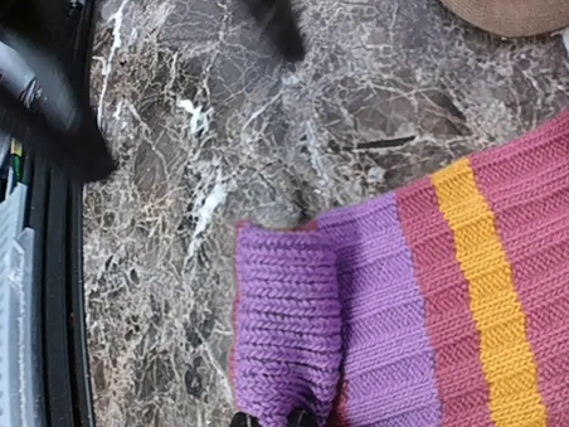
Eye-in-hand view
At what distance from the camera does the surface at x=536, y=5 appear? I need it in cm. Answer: 9.0 cm, roughly.
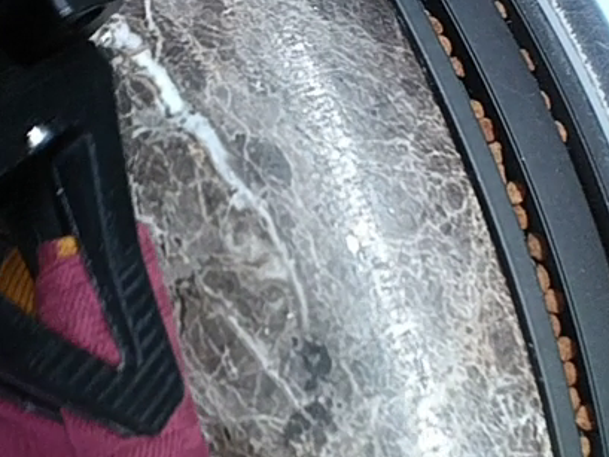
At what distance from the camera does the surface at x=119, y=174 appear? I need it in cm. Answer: 9.7 cm, roughly.
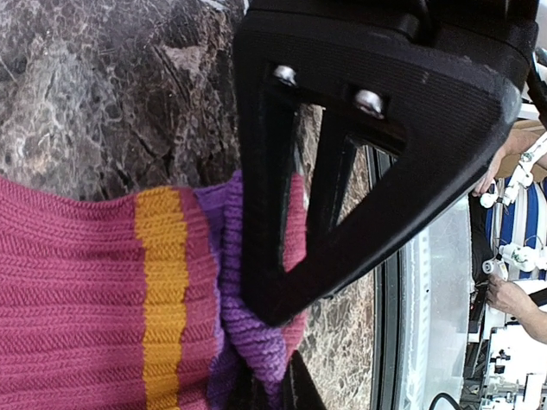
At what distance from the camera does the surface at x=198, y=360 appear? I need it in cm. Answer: 7.1 cm, roughly.
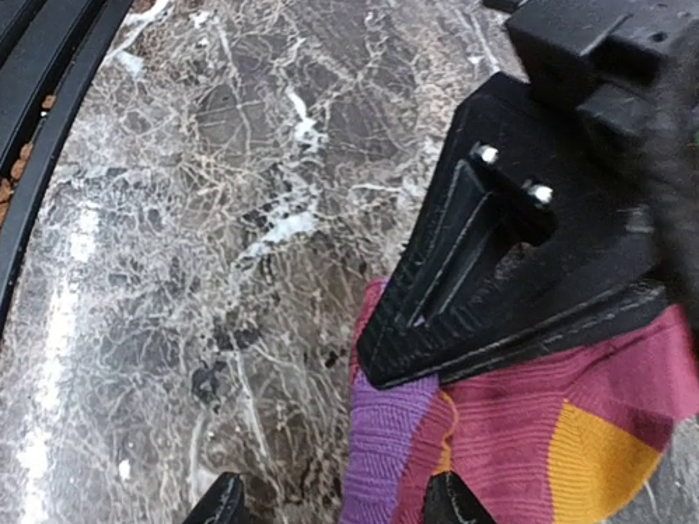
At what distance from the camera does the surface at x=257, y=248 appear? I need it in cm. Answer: 14.9 cm, roughly.
